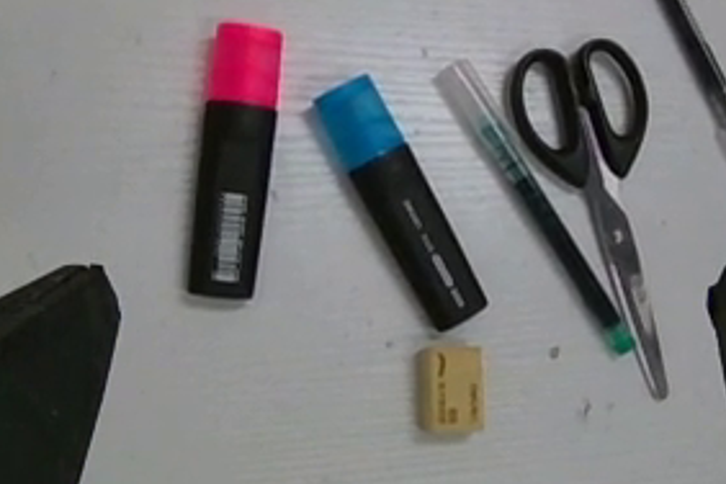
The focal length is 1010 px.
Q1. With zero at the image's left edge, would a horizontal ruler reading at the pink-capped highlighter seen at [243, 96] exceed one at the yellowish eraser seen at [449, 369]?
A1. no

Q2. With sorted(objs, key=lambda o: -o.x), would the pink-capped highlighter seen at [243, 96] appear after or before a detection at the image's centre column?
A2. after

